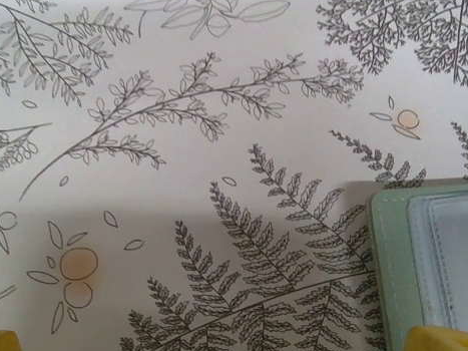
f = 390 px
The pale sage-green wallet closer than 0.06 metres to the fingertips? (Y/N) -> N
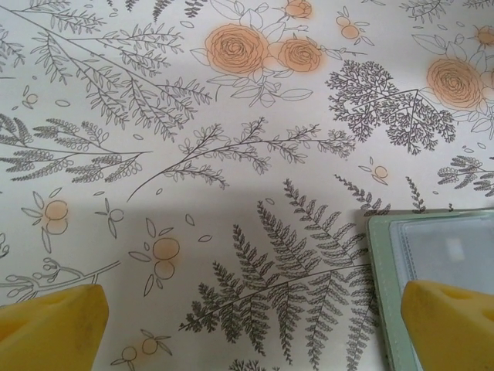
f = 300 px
The wallet closer than 0.2 metres to the fingertips? (Y/N) -> Y
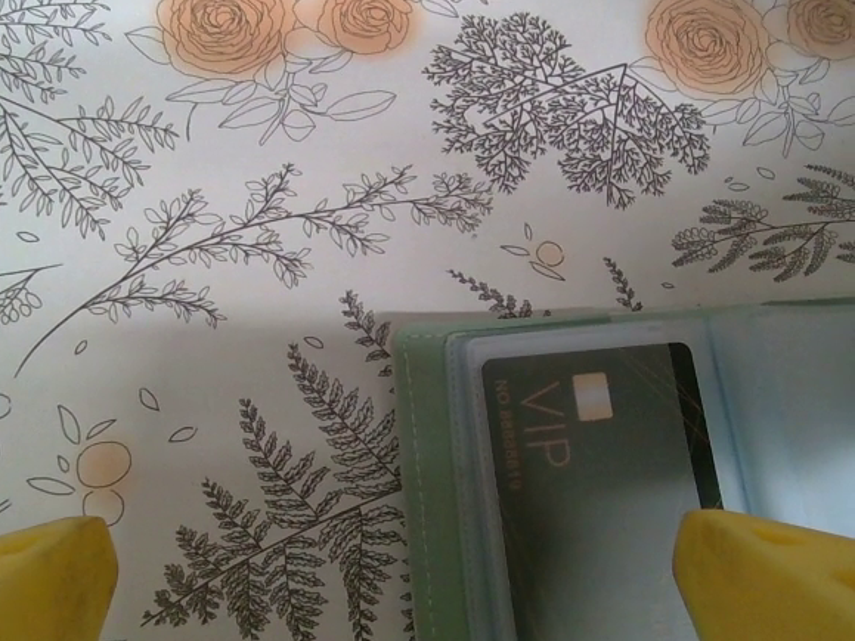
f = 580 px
The black VIP credit card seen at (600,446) closer than 0.12 metres to the fingertips? (Y/N) -> Y
